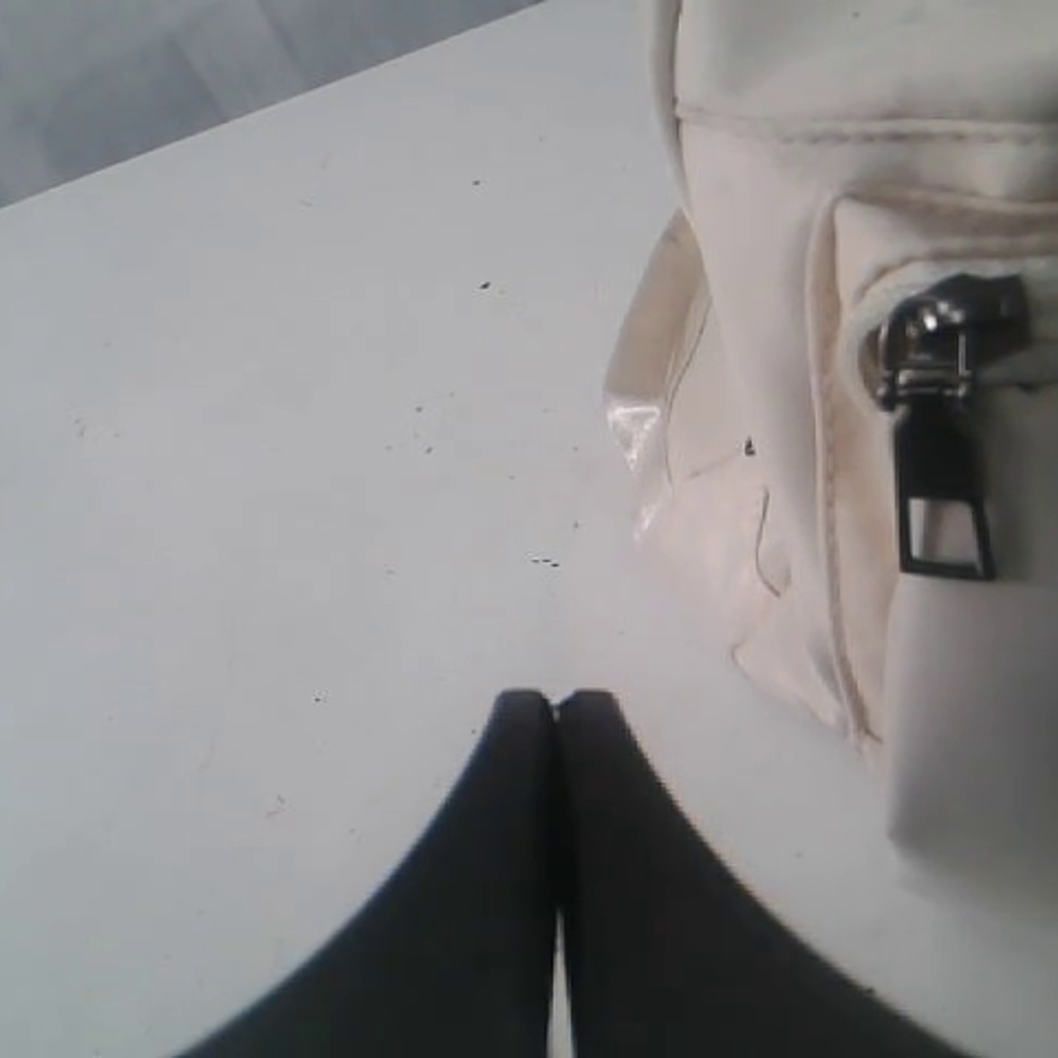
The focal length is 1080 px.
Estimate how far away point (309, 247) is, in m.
0.45
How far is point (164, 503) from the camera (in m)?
0.36
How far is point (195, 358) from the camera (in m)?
0.42
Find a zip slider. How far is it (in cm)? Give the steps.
Location: (966, 320)
Endpoints: (943, 577), (955, 277)
Size in the image = sqrt((955 - 943)**2 + (577 - 277)**2) = 300 px
Real size ~ 2.9 cm
Depth = focal length * real size / size in the image = 1080 * 2.9 / 300 = 10.4 cm
